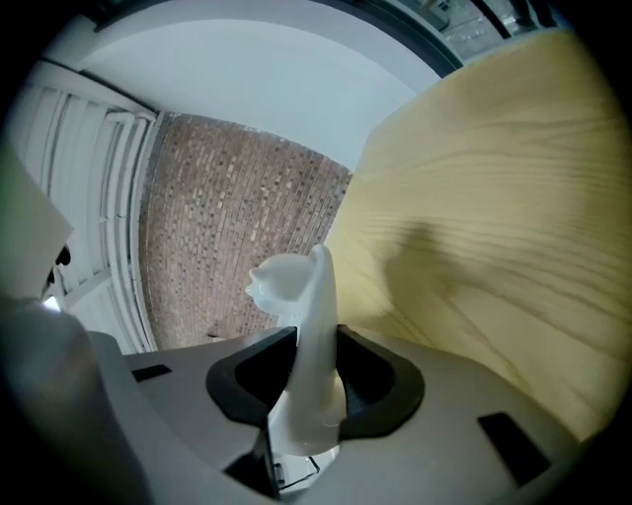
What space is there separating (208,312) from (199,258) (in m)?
0.791

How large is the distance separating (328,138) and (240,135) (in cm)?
88.9

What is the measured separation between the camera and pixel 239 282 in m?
1.651

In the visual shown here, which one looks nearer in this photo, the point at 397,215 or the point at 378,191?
the point at 397,215

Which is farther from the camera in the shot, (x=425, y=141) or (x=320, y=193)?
(x=320, y=193)

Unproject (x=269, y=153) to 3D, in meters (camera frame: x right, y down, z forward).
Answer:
(-0.466, -0.982, 1.256)

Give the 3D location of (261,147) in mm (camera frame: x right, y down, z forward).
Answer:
(-541, -1037, 1220)

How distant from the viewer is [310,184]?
56.89 inches

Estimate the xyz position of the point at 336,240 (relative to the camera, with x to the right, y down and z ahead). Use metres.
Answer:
(0.053, -0.039, 0.410)

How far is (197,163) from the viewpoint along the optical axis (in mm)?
1123

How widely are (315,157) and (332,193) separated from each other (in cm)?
41.5

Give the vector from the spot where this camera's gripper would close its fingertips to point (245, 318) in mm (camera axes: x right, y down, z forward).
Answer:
(-973, 825, 1735)

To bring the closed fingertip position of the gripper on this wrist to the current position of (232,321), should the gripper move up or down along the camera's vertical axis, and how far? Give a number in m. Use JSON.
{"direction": "down", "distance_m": 0.882}

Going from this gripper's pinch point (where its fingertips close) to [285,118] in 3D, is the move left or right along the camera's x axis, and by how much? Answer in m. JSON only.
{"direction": "left", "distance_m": 0.219}

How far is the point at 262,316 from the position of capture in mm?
1876

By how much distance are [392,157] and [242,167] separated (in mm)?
1481

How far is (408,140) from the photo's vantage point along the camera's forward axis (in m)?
0.216

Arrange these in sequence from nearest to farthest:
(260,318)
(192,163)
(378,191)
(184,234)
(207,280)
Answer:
(378,191)
(192,163)
(184,234)
(207,280)
(260,318)

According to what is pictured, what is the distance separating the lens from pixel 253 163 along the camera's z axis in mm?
1260

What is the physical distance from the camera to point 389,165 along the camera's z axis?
0.260 m

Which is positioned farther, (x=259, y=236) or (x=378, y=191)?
(x=259, y=236)

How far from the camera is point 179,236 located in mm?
1317

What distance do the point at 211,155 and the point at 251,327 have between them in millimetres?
2189

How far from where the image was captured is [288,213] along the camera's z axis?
150.5 cm

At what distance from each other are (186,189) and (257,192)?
0.785m

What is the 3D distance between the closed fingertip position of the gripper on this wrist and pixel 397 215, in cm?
20.3

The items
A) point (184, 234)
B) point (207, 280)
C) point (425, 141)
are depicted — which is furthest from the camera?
point (207, 280)
